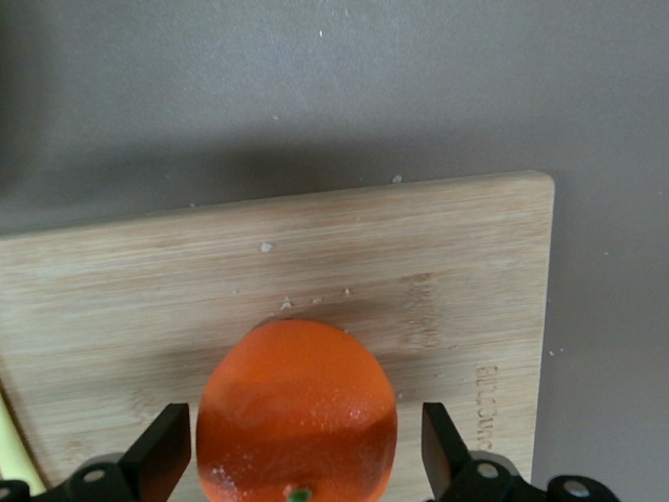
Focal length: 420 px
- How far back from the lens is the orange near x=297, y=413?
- around 12.9cm
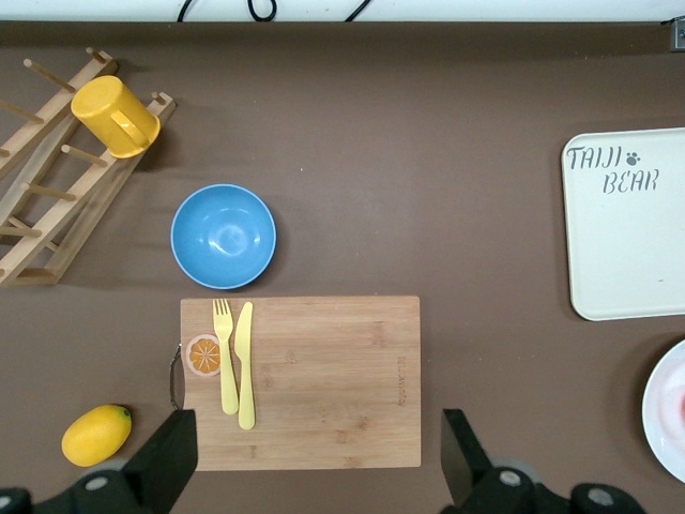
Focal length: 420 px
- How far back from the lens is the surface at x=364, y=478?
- around 58.2cm
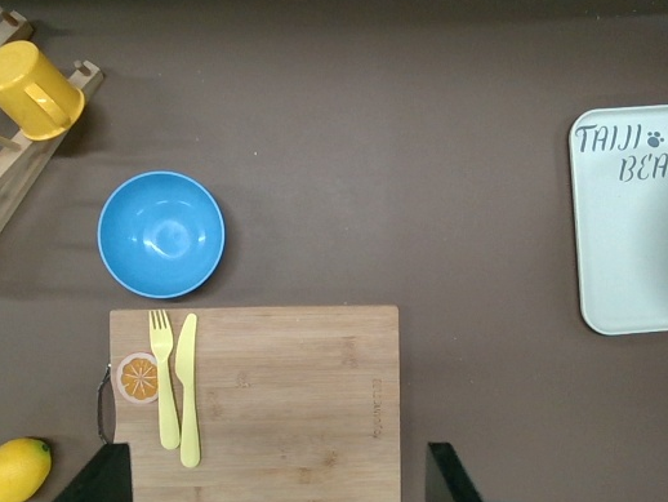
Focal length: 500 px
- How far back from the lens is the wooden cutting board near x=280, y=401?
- around 56.2cm
